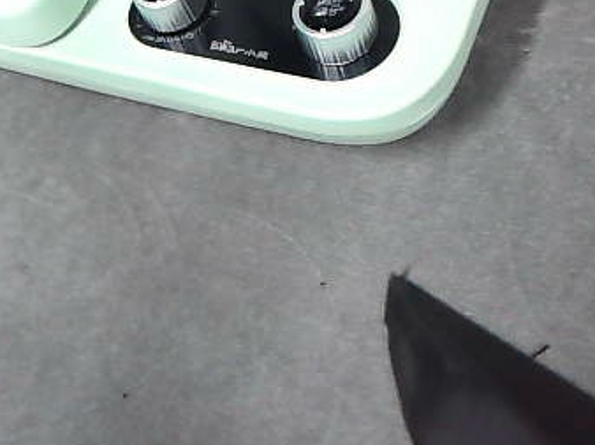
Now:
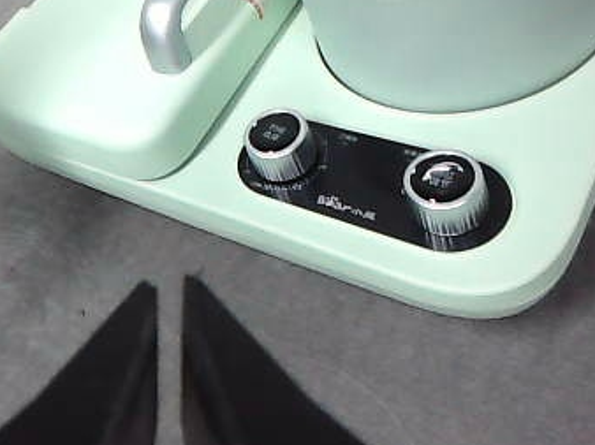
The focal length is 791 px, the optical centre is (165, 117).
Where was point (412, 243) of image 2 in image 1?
[306, 77]
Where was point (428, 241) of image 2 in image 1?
[321, 73]
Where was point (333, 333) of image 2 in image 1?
[238, 178]
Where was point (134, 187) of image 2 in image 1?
[26, 57]
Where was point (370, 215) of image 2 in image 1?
[263, 54]
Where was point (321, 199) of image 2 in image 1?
[214, 45]
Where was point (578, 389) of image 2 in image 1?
[471, 200]
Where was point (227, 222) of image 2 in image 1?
[123, 79]
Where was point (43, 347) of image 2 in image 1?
out of view
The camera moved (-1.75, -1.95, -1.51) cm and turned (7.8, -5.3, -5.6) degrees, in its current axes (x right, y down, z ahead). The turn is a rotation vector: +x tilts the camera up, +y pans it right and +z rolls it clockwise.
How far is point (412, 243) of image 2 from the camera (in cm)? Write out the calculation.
In image 1: (306, 77)
Lens distortion: small
With the camera's turn undone = (306, 77) rotated by (-7.8, 5.3, 5.6) degrees = (382, 203)
Shift in y = 203 - 243 = -40 px
Pixels from centre = 203 - 117 = 86 px
Depth = (focal length × move down - pixels from centre × move ahead) / shift = (791 × (-1.95) - 86 × (-1.51)) / (-40) = (-1542.45 - (-129.86)) / (-40) = -1412.59 / (-40) = 35.3 cm
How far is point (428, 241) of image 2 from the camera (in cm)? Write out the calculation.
In image 1: (321, 73)
Lens distortion: small
With the camera's turn undone = (321, 73) rotated by (-7.8, 5.3, 5.6) degrees = (398, 201)
Shift in y = 201 - 241 = -40 px
Pixels from centre = 201 - 117 = 84 px
Depth = (focal length × move down - pixels from centre × move ahead) / shift = (791 × (-1.95) - 84 × (-1.51)) / (-40) = (-1542.45 - (-126.84)) / (-40) = -1415.61 / (-40) = 35.4 cm
